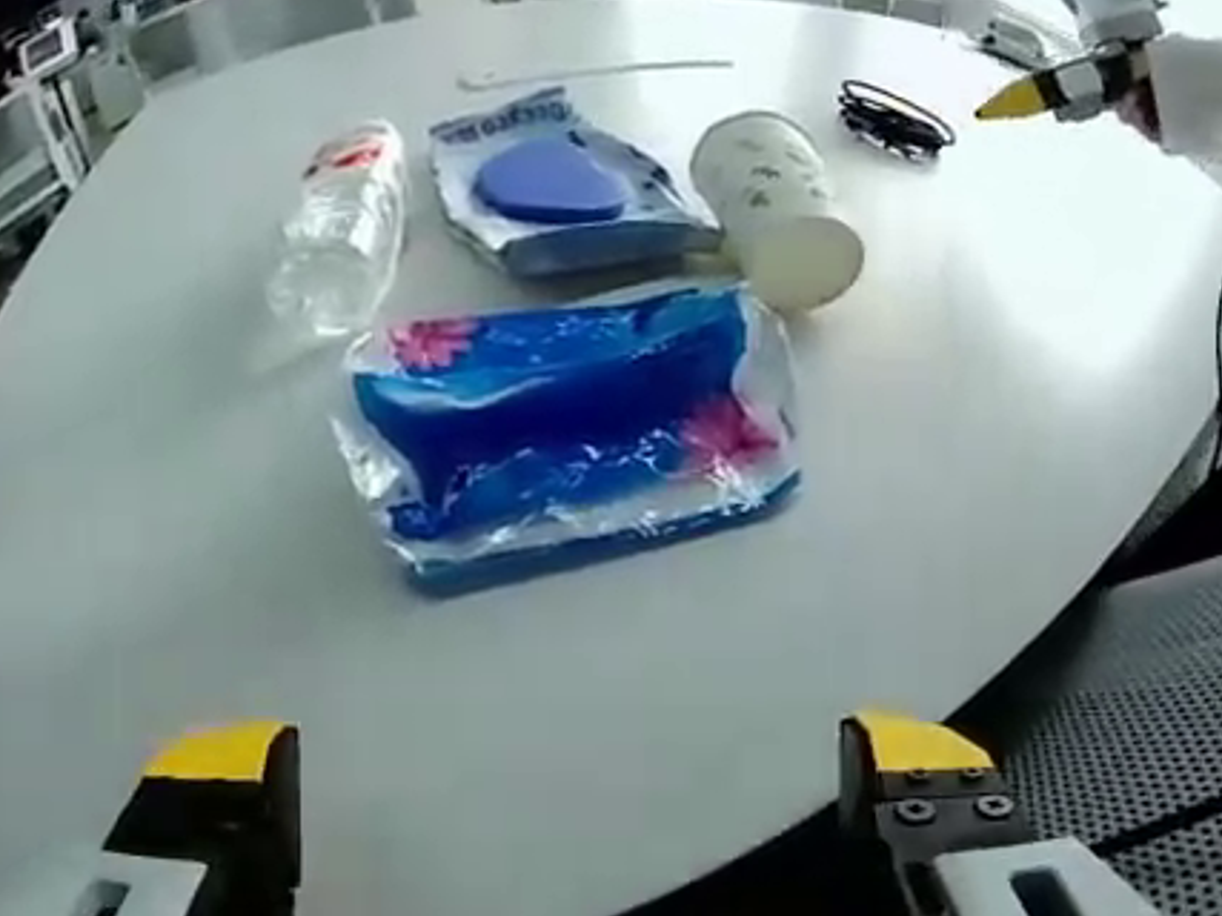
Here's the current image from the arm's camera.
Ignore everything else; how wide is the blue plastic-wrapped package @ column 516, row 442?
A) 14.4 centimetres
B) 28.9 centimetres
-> A
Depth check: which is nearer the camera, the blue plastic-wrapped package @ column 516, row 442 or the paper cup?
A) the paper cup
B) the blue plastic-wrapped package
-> B
